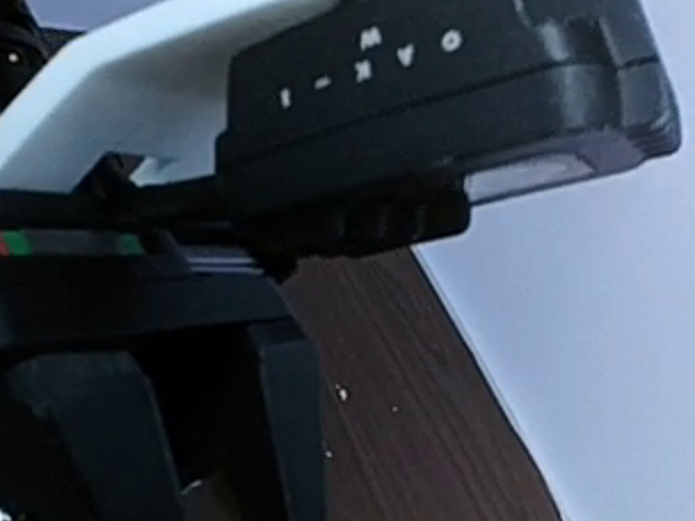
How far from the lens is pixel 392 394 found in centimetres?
57.7

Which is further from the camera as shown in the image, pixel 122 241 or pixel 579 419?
pixel 579 419

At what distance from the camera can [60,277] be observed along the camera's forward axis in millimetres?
101

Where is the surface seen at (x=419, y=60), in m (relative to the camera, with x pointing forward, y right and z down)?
(0.079, 0.008, -0.021)

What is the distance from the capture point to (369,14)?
82 millimetres

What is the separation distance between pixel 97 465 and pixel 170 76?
0.052m

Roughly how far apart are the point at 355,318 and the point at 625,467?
0.864ft

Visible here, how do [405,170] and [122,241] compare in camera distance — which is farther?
[122,241]

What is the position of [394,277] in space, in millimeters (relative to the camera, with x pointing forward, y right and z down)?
(670, 40, 15)

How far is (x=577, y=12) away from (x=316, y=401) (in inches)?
3.35

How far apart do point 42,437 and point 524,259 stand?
62.1 centimetres

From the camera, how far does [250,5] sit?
8.7 cm

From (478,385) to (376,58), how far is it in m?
0.597

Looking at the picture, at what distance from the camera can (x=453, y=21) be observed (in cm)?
7.7

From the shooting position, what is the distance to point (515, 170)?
8.9 centimetres

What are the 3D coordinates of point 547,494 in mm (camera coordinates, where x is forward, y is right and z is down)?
(626, 173, 197)

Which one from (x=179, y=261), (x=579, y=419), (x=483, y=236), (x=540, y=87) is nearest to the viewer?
(x=540, y=87)

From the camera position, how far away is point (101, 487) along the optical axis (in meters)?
0.090

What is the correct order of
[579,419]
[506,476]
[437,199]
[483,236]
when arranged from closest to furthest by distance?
[437,199] < [506,476] < [579,419] < [483,236]

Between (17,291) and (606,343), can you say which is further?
(606,343)

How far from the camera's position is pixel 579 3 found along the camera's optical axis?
0.248 feet

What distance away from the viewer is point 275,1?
0.087m

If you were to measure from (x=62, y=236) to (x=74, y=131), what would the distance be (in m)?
0.015
